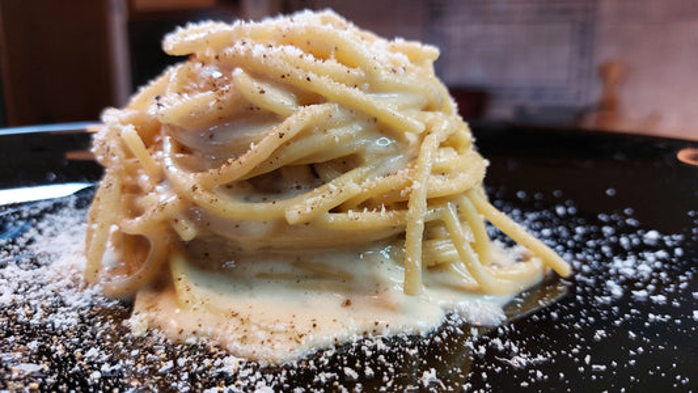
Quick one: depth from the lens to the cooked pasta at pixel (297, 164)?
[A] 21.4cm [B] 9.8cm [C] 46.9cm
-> [A] 21.4cm
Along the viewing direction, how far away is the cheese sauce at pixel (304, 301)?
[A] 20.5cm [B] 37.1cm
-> [A] 20.5cm
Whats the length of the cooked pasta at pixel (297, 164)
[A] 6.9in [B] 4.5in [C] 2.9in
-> [B] 4.5in
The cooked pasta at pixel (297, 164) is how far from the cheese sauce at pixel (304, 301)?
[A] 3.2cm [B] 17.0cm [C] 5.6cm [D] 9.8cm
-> [A] 3.2cm
